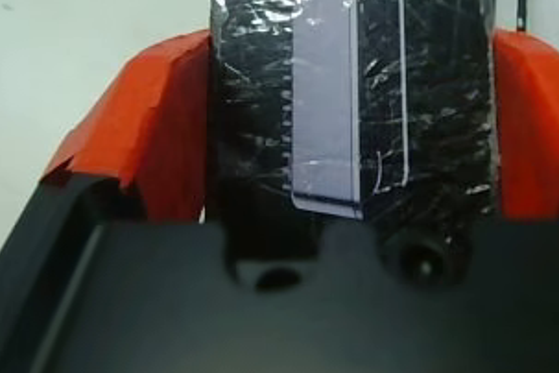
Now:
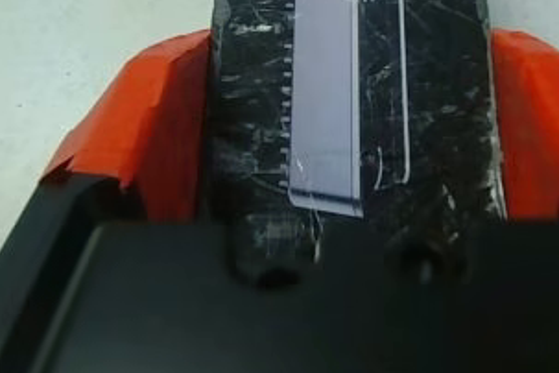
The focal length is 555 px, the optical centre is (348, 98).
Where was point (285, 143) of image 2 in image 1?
moved
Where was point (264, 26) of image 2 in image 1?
moved
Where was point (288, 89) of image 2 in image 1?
moved
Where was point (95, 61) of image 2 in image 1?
out of view
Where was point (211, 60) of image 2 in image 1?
on the gripper
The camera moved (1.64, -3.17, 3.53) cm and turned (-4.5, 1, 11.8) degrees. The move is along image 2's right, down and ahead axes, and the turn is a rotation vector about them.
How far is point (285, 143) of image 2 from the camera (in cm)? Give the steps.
Match in image 1: it moved, so can't triangulate
Depth by eye ≈ 11.3 cm
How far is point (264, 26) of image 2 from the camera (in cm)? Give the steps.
Match in image 1: it moved, so can't triangulate
Depth by eye ≈ 12.2 cm
